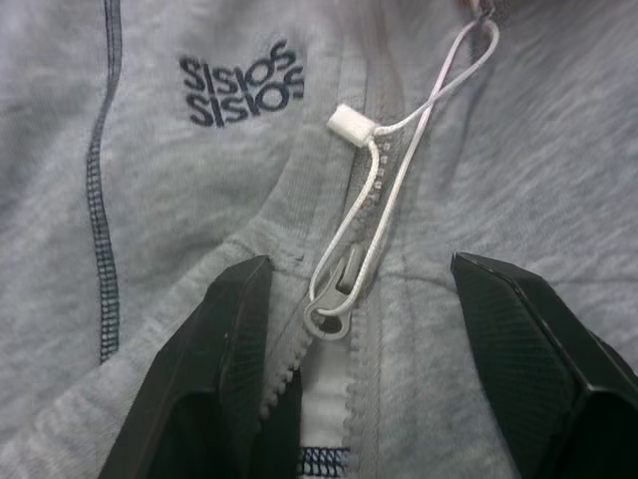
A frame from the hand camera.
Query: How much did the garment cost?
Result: Can't tell from a photo.
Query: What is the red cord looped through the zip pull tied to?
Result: The cord is white, not red.
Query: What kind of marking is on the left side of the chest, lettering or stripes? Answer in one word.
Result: Lettering
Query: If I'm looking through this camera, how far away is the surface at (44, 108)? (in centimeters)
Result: 12.4
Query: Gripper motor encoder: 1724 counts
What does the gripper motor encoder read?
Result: 1724 counts
